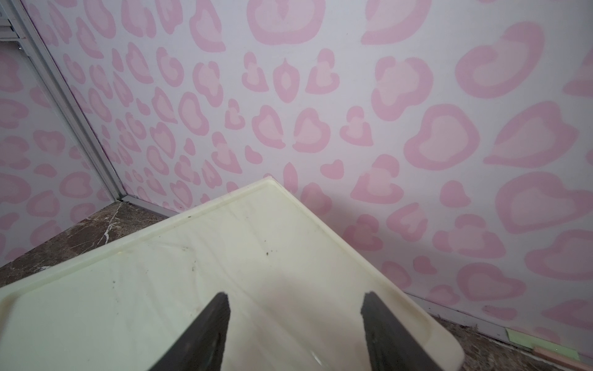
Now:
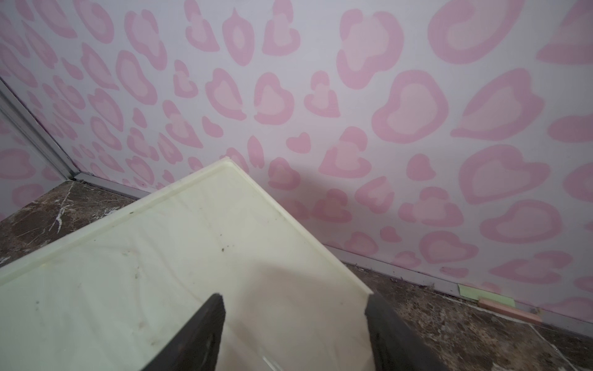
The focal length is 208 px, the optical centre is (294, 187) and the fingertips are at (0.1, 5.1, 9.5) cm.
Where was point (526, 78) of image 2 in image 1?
[556, 110]
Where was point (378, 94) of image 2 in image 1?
[410, 125]
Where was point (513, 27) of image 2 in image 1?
[538, 63]
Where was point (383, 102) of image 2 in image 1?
[415, 132]
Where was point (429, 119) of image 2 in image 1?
[461, 148]
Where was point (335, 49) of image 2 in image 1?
[370, 87]
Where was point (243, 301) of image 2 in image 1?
[285, 298]
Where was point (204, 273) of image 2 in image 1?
[251, 272]
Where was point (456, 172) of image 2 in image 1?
[492, 199]
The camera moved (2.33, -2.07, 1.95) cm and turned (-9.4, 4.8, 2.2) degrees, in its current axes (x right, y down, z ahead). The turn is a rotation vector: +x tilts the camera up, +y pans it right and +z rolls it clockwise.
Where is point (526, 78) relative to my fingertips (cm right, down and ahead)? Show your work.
Same point in image 1: (556, 110)
Lens distortion: small, but non-square pixels can throw off triangulation
Estimated depth ≈ 17.6 cm
Right of the camera ≈ 19.7 cm
Down from the camera ≈ -8.6 cm
From the fingertips = (right, down, depth) - fingertips = (19.7, -8.6, 17.6) - (0.1, 5.1, 9.5) = (19.6, -13.7, 8.1) cm
Between the fingers? no
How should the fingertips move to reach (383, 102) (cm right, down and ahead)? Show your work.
Same point in image 1: (415, 132)
Lens distortion: small
With the camera's turn undone = (415, 132) rotated by (9.4, -4.8, -2.2) degrees = (396, 92)
Parallax in x = 396 - 383 = 13 px
Pixels from centre = 396 - 294 = 102 px
Depth = (focal length * move right - pixels from centre * move ahead) / parallax = (208 * 2.33 - 102 * 1.95) / 13 = (484.64 - 198.9) / 13 = 285.74 / 13 = 22.0 cm
Right of the camera ≈ 9.5 cm
Down from the camera ≈ -8.3 cm
From the fingertips = (right, down, depth) - fingertips = (9.5, -8.3, 22.0) - (0.1, 5.1, 9.5) = (9.4, -13.4, 12.5) cm
Between the fingers? no
